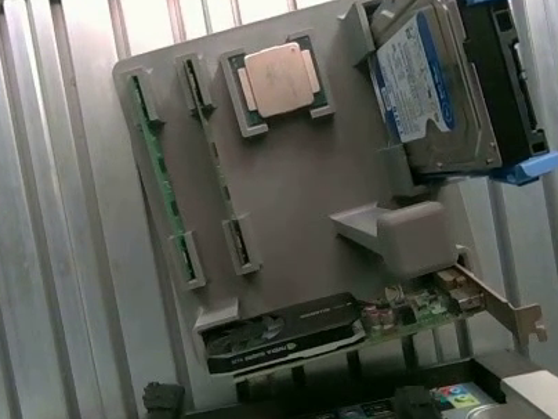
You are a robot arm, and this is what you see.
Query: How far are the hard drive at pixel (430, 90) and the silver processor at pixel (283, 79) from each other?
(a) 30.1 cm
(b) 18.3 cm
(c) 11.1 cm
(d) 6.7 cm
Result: c
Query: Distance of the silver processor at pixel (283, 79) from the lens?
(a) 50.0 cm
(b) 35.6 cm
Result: b
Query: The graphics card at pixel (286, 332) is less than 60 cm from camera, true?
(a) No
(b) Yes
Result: b
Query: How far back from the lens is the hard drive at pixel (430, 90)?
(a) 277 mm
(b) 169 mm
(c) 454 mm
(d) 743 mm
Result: a
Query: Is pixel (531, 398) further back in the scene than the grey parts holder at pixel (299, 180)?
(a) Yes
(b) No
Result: b
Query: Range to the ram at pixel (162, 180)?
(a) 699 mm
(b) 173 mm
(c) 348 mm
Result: c
